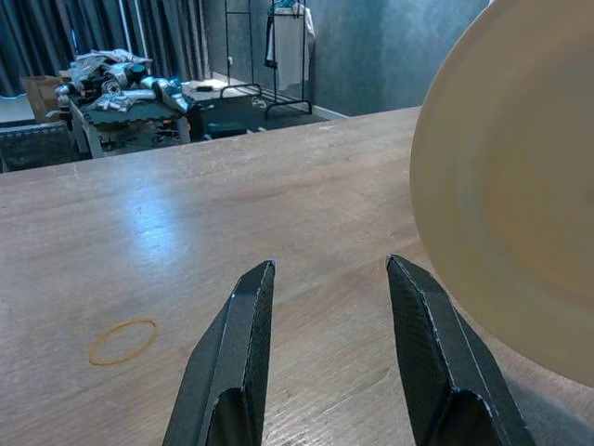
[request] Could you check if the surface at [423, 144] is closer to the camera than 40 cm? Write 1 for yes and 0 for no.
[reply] 1
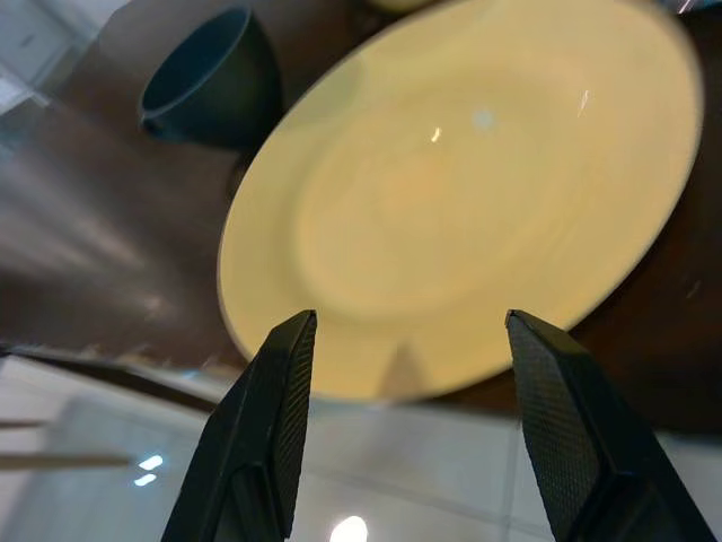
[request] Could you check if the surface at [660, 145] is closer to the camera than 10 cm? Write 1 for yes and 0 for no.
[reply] 0
